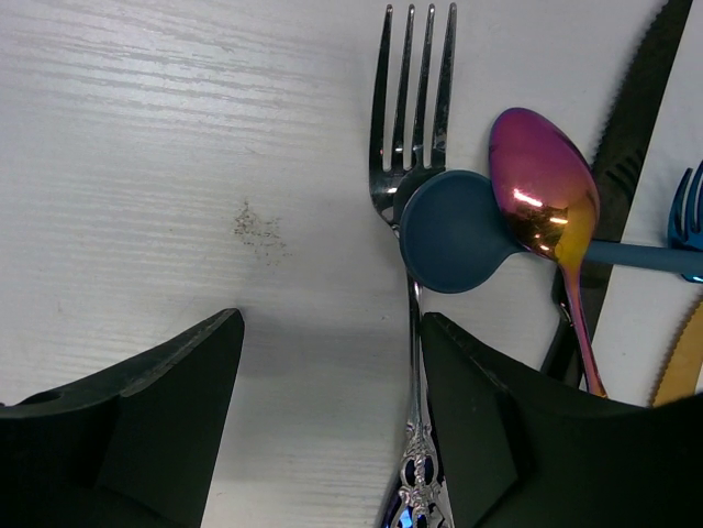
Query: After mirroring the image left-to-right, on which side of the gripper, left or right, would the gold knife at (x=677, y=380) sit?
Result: left
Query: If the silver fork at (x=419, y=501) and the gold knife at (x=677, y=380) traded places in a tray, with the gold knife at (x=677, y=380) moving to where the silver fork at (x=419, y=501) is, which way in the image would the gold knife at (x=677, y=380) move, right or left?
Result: left
